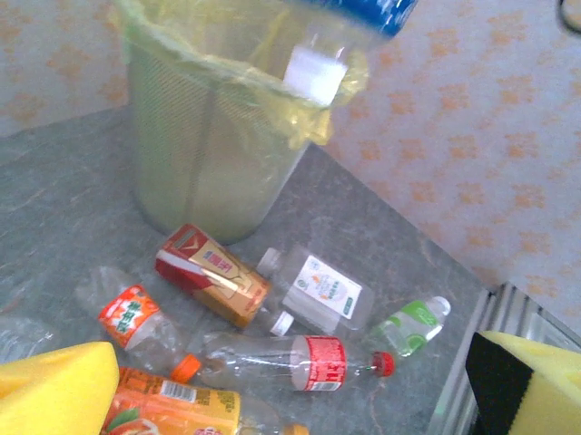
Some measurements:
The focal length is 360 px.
Which half of the photo, right or left, would you crop off to keep the orange label located at <125, 313>?
Options: right | left
Answer:
right
Someone behind the camera has a finger on the bottle located at <113, 299>. Should I tell them to slide it right or left to reach the white cap located at <285, 321>?
Options: left | right
Answer:
right
Which is nearer the left edge of the frame, the bottle located at <113, 299> or the white cap located at <285, 321>?
Options: the bottle | the white cap
Answer:
the bottle
Is a rightward sweep from the image centre the one that risks meeting the orange label located at <125, 313>?
Options: no | yes
Answer:
no
